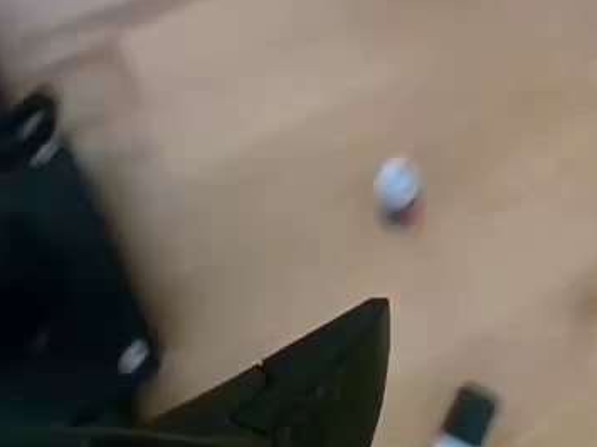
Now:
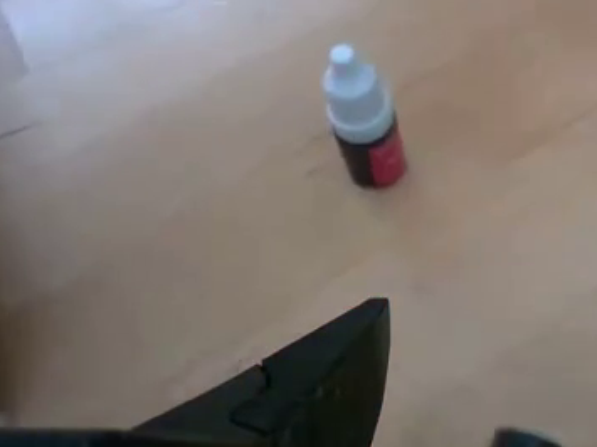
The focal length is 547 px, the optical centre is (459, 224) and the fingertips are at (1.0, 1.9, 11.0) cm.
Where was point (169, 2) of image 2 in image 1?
[253, 55]
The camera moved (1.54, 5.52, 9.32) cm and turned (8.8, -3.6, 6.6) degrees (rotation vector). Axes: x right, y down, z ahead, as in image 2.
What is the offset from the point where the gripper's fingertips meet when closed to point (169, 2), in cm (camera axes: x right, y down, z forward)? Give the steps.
In image 1: (253, 55)
Lens distortion: small
Without the rotation = (253, 55) rotated by (-8.8, 3.6, -6.6) degrees = (285, 167)
Shift in y = 167 - 2 = 165 px
Pixels from centre = 167 - 224 = -57 px
Depth = (focal length * move down - pixels from centre * move ahead) / shift = (547 * 5.52 - (-57) * 9.32) / 165 = (3019.44 - (-531.24)) / 165 = 3550.68 / 165 = 21.5 cm
Right of the camera = (x - centre x) * depth / focal length = (169 - 459) * 21.5 / 547 = -11.4 cm
Down from the camera = (y - centre y) * depth / focal length = (2 - 224) * 21.5 / 547 = -8.7 cm
From the fingertips = (right, down, depth) - fingertips = (-11.4, -8.7, 21.5) - (1.0, 1.9, 11.0) = (-12.4, -10.6, 10.5) cm
If I closed now, would that point be between the fingertips? no
